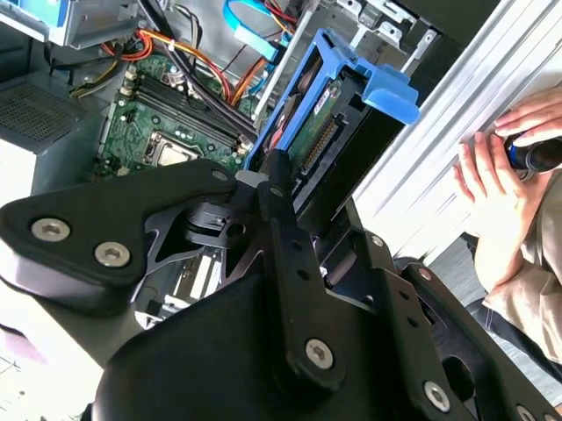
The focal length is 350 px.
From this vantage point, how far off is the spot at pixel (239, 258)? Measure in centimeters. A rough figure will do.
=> 11
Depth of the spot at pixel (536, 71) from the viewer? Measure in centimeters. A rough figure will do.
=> 40
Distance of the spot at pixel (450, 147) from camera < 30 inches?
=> Yes
